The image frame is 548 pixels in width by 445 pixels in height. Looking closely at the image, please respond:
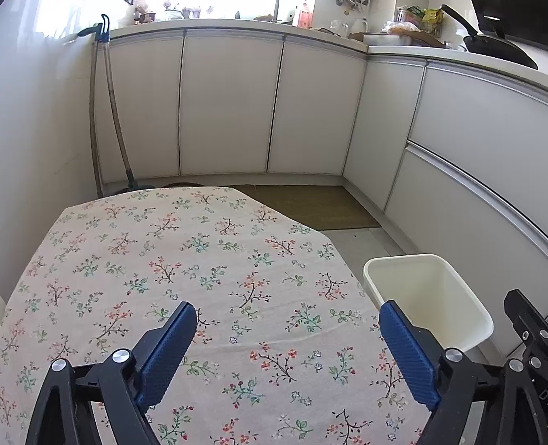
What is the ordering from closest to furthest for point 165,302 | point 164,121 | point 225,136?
point 165,302 < point 164,121 < point 225,136

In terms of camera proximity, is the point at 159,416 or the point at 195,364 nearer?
the point at 159,416

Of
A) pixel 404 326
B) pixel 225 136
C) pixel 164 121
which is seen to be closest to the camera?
pixel 404 326

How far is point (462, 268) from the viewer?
570mm

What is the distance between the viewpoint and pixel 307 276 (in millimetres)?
373

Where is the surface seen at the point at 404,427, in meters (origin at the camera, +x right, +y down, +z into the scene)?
(0.140, 0.223, 0.173)

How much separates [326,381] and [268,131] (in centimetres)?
100.5

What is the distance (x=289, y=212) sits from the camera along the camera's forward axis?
3.435 ft

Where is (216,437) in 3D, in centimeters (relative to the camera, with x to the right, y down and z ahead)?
(-6.0, 20.3, 16.7)

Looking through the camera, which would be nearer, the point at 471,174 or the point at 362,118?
the point at 471,174

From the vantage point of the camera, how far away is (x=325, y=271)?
1.260 feet

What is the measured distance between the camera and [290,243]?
43.9cm

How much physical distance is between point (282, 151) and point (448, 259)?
827mm

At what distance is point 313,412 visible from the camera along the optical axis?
19.9 cm

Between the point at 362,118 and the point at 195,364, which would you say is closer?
the point at 195,364

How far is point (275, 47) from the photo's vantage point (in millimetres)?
836

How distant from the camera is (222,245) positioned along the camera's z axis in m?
0.412

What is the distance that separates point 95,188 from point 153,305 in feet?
2.774

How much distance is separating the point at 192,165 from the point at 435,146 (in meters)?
0.962

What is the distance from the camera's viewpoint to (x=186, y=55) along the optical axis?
773mm

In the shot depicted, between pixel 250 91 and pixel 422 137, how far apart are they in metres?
0.688

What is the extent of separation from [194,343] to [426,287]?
477mm

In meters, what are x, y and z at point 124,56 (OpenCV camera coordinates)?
(-0.604, -0.673, 0.693)
